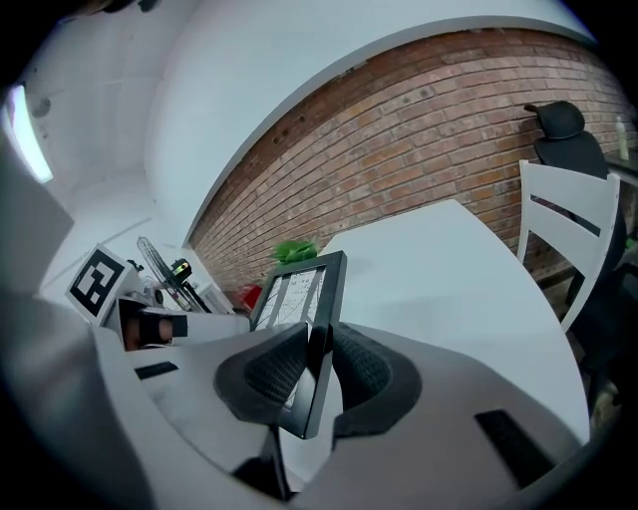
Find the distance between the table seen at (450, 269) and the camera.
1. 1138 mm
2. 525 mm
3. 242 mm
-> 3.
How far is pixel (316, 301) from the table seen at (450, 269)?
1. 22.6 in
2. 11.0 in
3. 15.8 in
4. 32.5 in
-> 2.
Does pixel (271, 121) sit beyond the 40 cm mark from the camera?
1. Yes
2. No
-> 1.
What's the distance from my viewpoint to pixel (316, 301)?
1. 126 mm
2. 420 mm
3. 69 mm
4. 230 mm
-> 1.
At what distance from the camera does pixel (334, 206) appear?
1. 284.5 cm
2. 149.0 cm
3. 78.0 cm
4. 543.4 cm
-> 3.
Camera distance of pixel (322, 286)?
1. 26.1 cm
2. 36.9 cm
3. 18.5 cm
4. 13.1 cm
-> 4.
